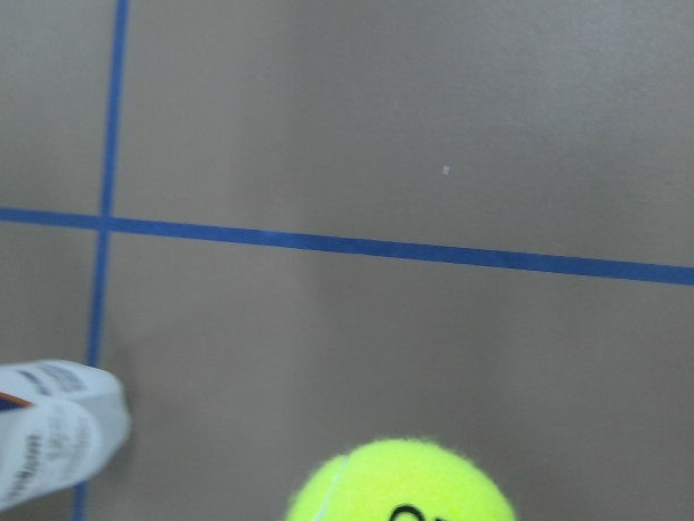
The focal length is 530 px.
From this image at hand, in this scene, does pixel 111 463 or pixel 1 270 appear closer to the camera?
pixel 111 463

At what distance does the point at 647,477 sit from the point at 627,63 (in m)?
0.241

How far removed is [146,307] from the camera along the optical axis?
37.7 cm

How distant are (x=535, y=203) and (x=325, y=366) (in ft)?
0.548

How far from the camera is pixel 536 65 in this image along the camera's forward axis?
0.321 m

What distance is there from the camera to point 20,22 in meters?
0.414

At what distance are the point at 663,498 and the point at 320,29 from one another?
1.169ft

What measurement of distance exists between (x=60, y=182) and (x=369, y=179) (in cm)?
23.8

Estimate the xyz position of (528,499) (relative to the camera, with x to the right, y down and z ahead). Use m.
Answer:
(0.108, 0.143, 0.312)

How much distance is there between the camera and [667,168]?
0.302 metres

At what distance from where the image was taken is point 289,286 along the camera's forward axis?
0.352 metres

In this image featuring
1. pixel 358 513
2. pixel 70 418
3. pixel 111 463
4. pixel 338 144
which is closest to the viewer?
pixel 358 513

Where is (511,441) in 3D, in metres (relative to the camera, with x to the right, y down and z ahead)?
(0.099, 0.109, 0.316)

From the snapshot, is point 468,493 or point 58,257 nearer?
point 468,493

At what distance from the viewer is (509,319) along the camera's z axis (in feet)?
1.047

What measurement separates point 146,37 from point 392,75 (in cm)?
18.6

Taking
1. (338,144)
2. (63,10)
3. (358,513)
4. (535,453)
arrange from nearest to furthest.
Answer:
1. (358,513)
2. (535,453)
3. (338,144)
4. (63,10)

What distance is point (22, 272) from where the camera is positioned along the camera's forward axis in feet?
1.328

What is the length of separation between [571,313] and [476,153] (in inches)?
4.43

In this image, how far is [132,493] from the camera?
0.374 meters

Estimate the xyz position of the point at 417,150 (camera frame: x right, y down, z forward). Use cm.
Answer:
(4.5, -7.0, 33.6)

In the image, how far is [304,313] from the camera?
0.349m

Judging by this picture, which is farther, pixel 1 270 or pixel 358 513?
pixel 1 270
